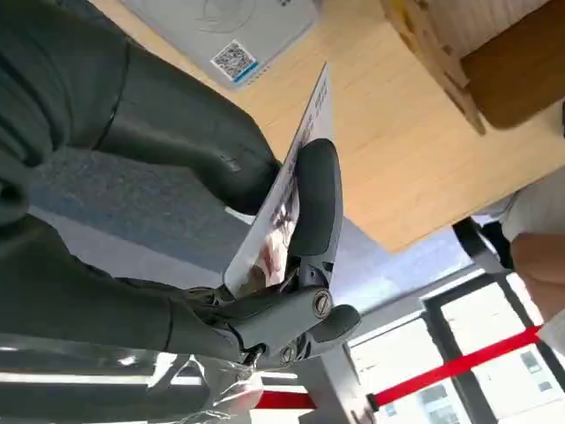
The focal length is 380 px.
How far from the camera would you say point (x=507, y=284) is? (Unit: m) 3.07 m or so.
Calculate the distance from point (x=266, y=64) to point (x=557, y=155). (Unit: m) Close to 0.48 m.
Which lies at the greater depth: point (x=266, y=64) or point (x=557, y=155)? Point (x=557, y=155), I'd say.
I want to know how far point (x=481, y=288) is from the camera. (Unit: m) About 3.15 m.
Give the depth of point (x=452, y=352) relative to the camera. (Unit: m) Somewhere near 3.10 m.
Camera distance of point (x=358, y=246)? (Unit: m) 2.28 m, roughly.
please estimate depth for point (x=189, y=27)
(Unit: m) The depth is 0.23 m.
